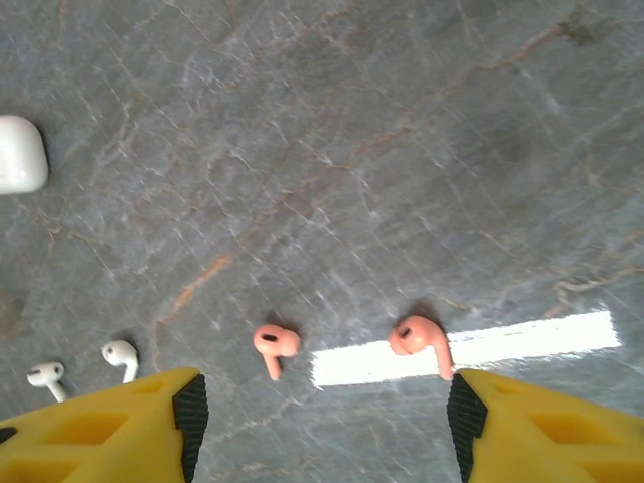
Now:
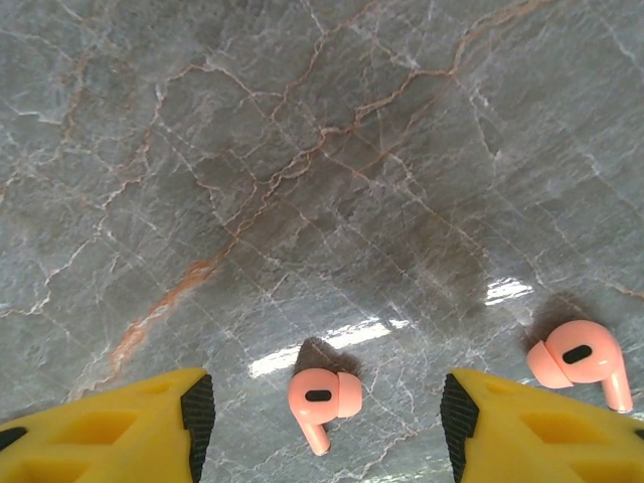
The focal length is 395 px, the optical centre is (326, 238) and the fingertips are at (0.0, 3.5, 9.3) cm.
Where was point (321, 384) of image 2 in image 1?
[273, 332]
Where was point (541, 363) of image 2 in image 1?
[393, 339]
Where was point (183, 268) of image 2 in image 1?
[213, 257]
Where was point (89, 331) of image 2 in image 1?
[164, 287]
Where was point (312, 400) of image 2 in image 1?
[265, 340]
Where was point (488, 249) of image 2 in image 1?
[370, 266]
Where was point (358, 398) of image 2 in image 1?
[294, 345]
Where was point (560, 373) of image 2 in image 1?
[400, 346]
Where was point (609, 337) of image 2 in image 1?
[435, 328]
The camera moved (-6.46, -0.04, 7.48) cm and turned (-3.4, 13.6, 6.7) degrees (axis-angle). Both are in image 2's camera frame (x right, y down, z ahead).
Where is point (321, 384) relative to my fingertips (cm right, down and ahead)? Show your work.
Same point in image 1: (273, 332)
Lens distortion: small
Corrected for the turn = (273, 332) rotated by (3.4, -13.6, -6.7) degrees = (185, 324)
Disparity in x = 185 - 321 = -136 px
Pixels from centre = 185 - 326 = -141 px
Depth = (focal length * move right - pixels from centre * move ahead) / disparity = (395 * (-6.46) - (-141) * 7.48) / (-136) = (-2551.7 - (-1054.68)) / (-136) = -1497.02 / (-136) = 11.0 cm
Right of the camera = (x - centre x) * depth / focal length = (321 - 326) * 11.0 / 395 = -0.1 cm
Down from the camera = (y - centre y) * depth / focal length = (384 - 238) * 11.0 / 395 = 4.1 cm
From the fingertips = (right, down, depth) - fingertips = (-0.1, 4.1, 11.0) - (0.0, 3.5, 9.3) = (-0.1, 0.6, 1.7) cm
Would the fingertips close on that exact spot? maybe
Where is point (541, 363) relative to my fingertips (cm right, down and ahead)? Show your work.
Same point in image 1: (393, 339)
Lens distortion: small
Corrected for the turn = (393, 339) rotated by (3.4, -13.6, -6.7) degrees = (308, 310)
Disparity in x = 308 - 541 = -233 px
Pixels from centre = 308 - 326 = -18 px
Depth = (focal length * move right - pixels from centre * move ahead) / disparity = (395 * (-6.46) - (-18) * 7.48) / (-233) = (-2551.7 - (-134.64)) / (-233) = -2417.06 / (-233) = 10.4 cm
Right of the camera = (x - centre x) * depth / focal length = (541 - 326) * 10.4 / 395 = 5.7 cm
Down from the camera = (y - centre y) * depth / focal length = (363 - 238) * 10.4 / 395 = 3.3 cm
From the fingertips = (right, down, depth) - fingertips = (5.7, 3.3, 10.4) - (0.0, 3.5, 9.3) = (5.7, -0.2, 1.1) cm
Would the fingertips close on that exact spot? no
